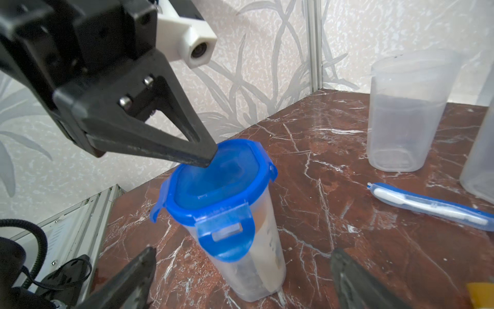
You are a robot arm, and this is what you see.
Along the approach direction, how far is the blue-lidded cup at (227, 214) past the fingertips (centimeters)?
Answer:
1.4 centimeters
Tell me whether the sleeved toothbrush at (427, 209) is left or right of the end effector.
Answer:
Right
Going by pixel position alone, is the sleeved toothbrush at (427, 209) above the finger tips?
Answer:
Yes
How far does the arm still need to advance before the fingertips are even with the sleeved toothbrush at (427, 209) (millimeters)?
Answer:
91 millimeters
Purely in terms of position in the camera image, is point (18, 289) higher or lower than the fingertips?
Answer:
Lower
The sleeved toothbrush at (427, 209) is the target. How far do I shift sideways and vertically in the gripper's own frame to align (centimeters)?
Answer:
Right 21.2 centimeters; down 5.1 centimeters
